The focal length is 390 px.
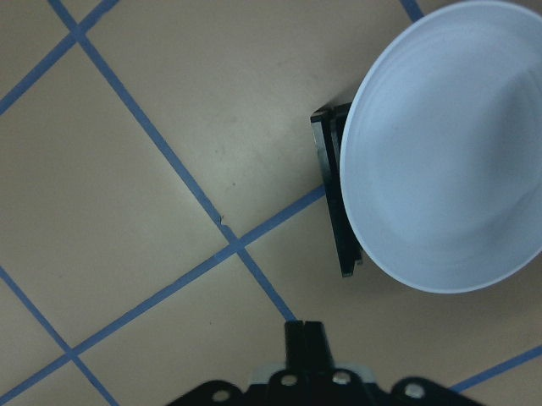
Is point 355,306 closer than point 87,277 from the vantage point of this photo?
Yes

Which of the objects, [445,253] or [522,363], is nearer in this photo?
[445,253]

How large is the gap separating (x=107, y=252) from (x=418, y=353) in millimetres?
302

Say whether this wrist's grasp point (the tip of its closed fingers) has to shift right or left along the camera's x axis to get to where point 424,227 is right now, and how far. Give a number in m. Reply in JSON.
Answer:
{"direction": "right", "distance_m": 0.106}

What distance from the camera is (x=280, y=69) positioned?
0.314 m

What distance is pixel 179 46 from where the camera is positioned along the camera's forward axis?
31.9cm

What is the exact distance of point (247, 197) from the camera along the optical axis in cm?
34.1

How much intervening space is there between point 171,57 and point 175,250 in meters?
0.168

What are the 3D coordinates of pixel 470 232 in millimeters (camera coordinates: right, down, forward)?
(152, 21, 303)

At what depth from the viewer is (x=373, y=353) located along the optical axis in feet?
1.180

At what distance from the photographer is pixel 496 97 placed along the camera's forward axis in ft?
0.915

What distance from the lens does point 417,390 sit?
0.104 meters

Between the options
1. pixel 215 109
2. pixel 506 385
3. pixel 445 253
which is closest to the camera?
pixel 445 253

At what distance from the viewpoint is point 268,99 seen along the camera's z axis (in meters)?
0.320

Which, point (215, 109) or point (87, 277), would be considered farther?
point (87, 277)

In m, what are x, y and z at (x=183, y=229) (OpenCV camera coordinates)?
(-0.081, 0.023, 0.356)

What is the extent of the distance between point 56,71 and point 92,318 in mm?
234

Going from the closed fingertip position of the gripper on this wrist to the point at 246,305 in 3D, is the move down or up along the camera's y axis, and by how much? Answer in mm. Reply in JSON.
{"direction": "down", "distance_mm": 37}

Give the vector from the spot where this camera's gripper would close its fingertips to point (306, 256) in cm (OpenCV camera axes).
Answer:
(1.7, -1.1, 18.7)

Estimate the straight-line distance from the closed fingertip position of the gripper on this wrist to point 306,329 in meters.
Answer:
0.015

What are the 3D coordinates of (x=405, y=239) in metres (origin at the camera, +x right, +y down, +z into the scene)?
(0.103, 0.027, 0.305)

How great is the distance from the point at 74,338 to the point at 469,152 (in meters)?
0.404

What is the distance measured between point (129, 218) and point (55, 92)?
0.126m

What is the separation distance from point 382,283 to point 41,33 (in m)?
0.362

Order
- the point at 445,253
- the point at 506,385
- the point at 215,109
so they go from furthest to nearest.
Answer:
the point at 506,385 > the point at 215,109 > the point at 445,253

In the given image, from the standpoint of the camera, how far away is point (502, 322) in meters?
0.339

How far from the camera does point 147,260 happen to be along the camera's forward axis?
36.7 centimetres
